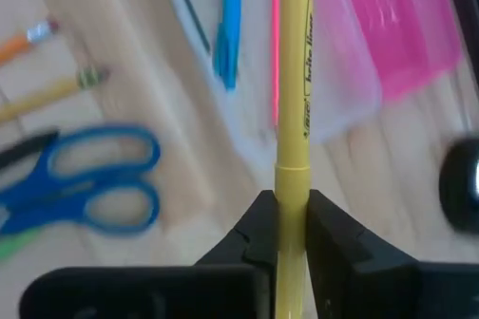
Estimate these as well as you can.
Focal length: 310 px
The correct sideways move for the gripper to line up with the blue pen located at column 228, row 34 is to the left.
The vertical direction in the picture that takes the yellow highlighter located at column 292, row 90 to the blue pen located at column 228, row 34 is up.
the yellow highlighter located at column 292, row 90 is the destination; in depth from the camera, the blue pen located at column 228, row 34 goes closer
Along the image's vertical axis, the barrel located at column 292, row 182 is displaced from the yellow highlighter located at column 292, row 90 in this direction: down.
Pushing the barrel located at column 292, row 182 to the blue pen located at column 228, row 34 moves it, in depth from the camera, farther
